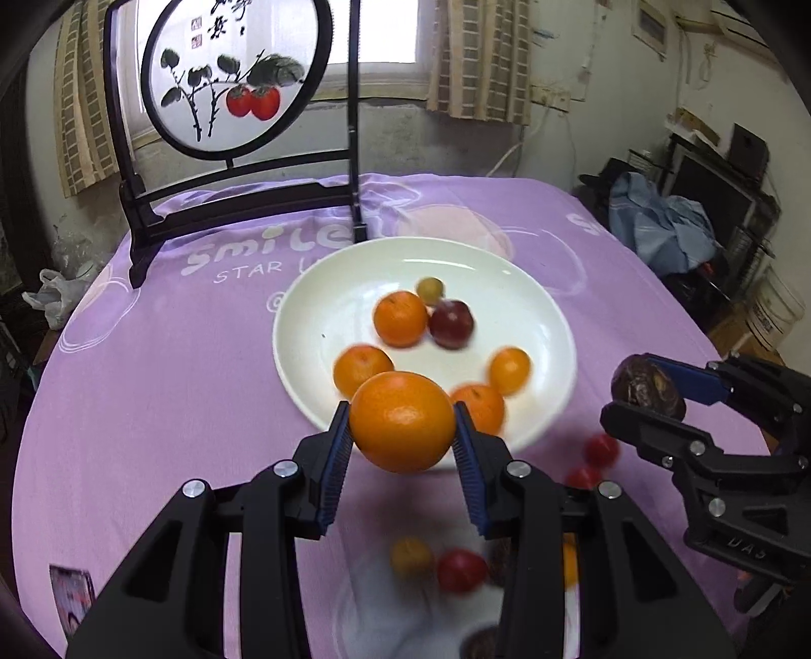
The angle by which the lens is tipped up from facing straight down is 41°.
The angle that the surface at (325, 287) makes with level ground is 35°.
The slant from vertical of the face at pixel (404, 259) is 64°.
